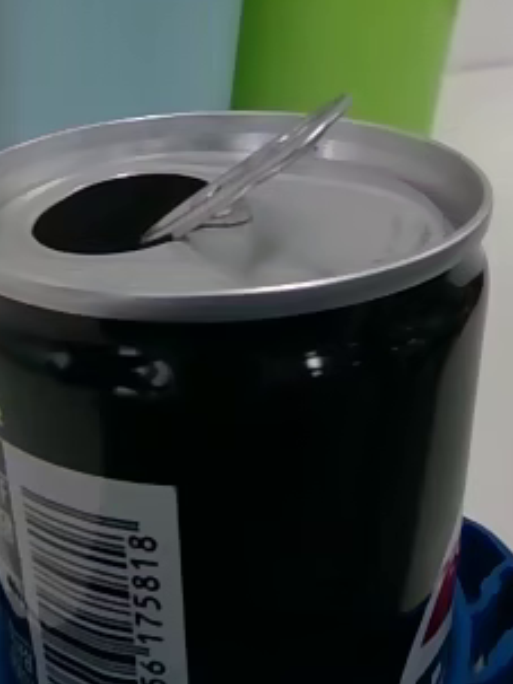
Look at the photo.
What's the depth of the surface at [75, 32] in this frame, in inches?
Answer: around 14.6 in
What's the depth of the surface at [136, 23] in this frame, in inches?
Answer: around 14.9 in
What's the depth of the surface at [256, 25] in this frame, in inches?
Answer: around 19.0 in
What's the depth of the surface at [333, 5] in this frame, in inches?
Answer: around 18.4 in
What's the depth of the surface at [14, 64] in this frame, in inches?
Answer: around 15.0 in
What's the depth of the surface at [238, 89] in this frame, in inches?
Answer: around 20.0 in
